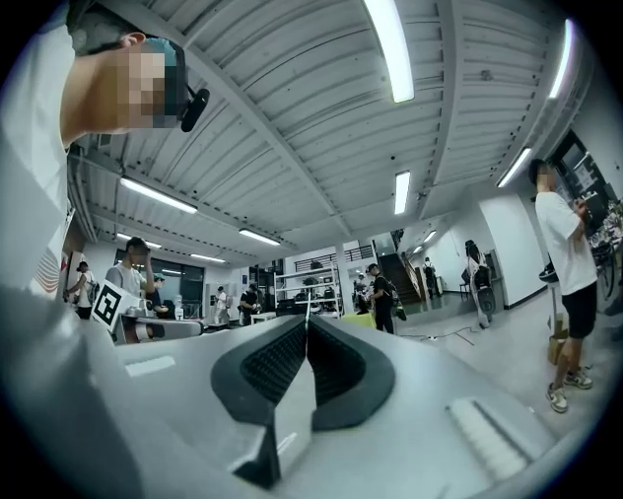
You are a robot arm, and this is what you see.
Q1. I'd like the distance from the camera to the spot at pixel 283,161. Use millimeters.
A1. about 1892mm

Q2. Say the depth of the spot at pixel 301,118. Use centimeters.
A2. about 133.7cm

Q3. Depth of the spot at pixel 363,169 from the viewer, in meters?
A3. about 2.155m

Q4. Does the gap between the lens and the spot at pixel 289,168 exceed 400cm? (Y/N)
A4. N

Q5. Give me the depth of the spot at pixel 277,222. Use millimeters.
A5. about 3518mm

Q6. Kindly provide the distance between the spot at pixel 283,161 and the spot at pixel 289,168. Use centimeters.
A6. about 15.7cm

